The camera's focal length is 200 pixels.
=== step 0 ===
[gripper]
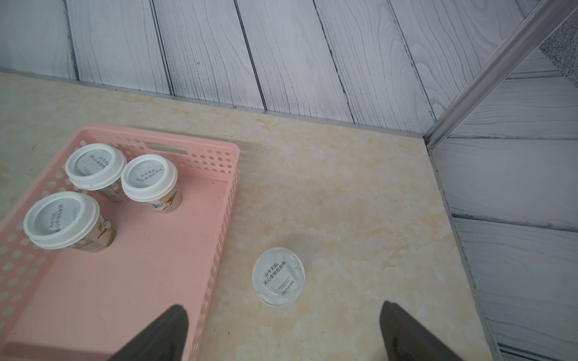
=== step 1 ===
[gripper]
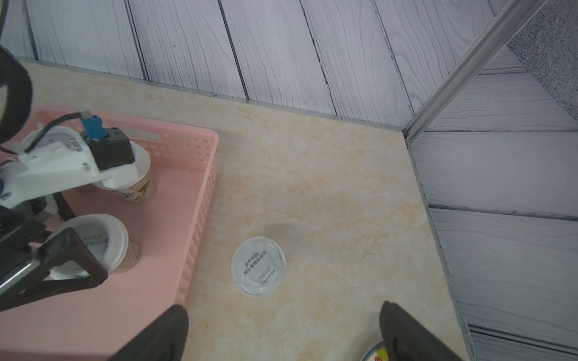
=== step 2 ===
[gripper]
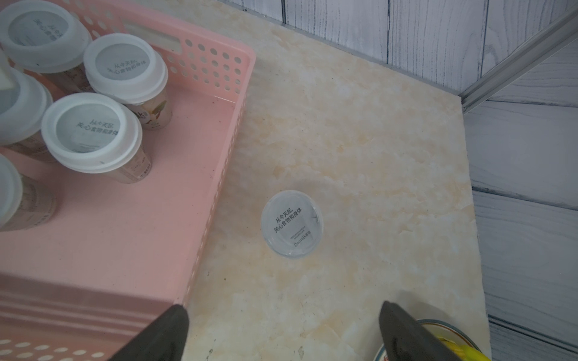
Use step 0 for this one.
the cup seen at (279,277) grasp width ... 0.071 meters.
